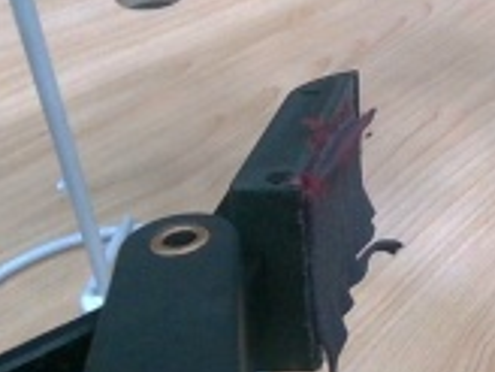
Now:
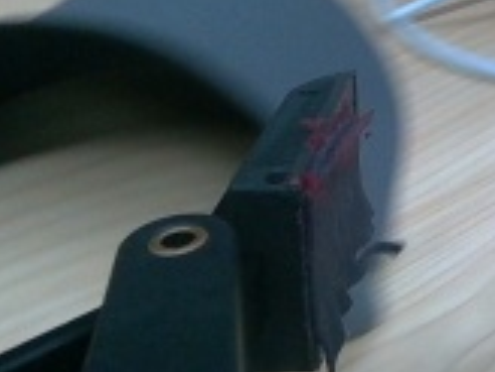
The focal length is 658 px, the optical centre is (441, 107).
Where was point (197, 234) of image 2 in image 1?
on the gripper
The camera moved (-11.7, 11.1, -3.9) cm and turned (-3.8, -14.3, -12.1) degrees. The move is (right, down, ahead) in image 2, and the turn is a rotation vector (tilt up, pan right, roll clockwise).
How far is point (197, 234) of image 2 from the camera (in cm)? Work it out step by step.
In image 1: it moves with the camera, so can't triangulate
Depth by eye ≈ 7.0 cm
